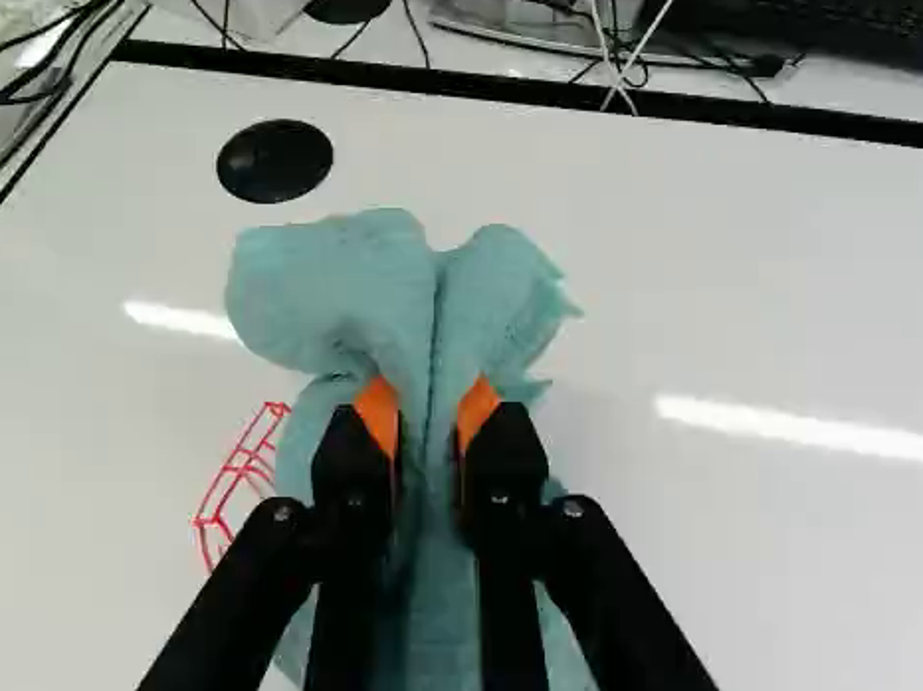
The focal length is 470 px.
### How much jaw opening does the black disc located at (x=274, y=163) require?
I'd estimate 8.5 cm.

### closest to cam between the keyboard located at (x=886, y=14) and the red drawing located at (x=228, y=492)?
Going with the red drawing.

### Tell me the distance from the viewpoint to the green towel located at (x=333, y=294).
Roughly 16.0 cm.

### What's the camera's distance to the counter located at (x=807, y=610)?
Roughly 21.8 cm from the viewpoint.

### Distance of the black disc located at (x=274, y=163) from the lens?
Approximately 35.1 cm.

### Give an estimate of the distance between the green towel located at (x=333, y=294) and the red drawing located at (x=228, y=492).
Looks like 14.5 cm.

